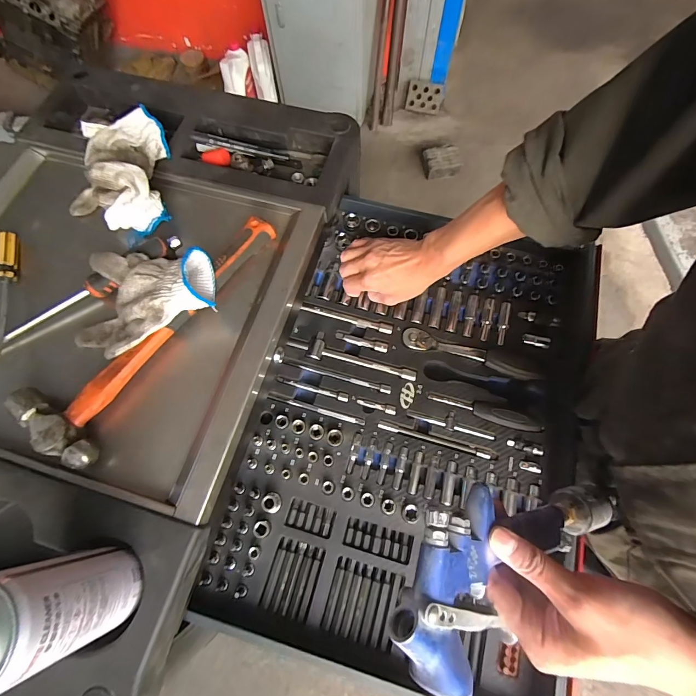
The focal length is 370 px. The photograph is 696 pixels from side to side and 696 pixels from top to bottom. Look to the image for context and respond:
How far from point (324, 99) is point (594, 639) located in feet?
6.85

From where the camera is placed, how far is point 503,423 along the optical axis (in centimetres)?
46.7

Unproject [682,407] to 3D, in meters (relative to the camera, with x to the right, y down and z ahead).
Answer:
(0.200, 0.036, 0.218)

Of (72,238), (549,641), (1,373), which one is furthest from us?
(72,238)

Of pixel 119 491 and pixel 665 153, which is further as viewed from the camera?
pixel 119 491

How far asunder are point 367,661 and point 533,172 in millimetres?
502

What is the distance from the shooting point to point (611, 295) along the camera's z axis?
4.853ft

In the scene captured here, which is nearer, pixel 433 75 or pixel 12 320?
pixel 12 320

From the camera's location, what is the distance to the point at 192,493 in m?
0.35

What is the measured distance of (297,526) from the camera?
1.418ft

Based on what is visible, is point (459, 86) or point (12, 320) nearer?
point (12, 320)

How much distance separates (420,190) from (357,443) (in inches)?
60.97

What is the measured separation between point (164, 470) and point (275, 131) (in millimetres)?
453

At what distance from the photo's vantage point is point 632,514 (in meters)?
0.25

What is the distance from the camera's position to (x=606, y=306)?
1451 millimetres

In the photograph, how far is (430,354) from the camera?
19.73 inches

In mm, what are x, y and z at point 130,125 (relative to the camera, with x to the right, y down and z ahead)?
(-270, -276, 458)

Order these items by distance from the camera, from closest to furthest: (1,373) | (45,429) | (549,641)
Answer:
(549,641), (45,429), (1,373)

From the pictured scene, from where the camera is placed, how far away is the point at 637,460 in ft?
0.80

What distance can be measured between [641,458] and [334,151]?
1.557ft

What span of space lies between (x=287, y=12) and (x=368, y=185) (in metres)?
0.71

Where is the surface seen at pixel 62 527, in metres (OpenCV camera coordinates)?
(-0.258, 0.163, 0.335)

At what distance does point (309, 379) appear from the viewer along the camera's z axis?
0.50m
